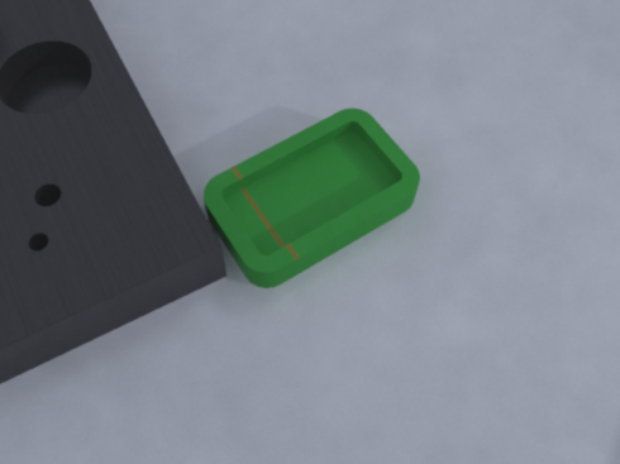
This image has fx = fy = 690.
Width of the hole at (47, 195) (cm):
1.1
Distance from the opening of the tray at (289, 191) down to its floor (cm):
0.8
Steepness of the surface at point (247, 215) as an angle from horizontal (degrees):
0
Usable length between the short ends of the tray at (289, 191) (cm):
7.0
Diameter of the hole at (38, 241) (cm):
0.8
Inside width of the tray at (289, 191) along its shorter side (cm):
3.7
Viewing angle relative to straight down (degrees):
28
